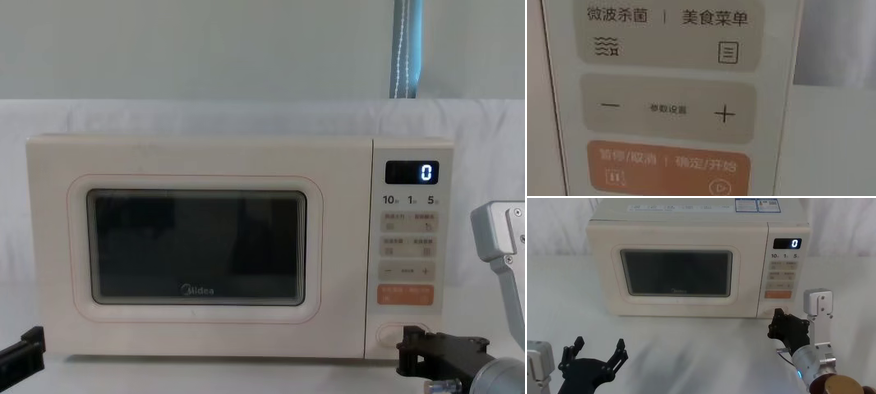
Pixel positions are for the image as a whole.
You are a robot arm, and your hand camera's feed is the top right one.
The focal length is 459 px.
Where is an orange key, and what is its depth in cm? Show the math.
Position in the image: (668, 172)
Edge pixels: (589, 165), (748, 180)
Size in the image = √((748 - 589)² + (180 - 165)²) = 160 px
Real size ≈ 5.8 cm
Depth = focal length · real size / size in the image = 459 · 5.8 / 160 = 16.6 cm
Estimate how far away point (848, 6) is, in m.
0.462
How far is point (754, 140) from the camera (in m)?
0.153
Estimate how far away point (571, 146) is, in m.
0.170
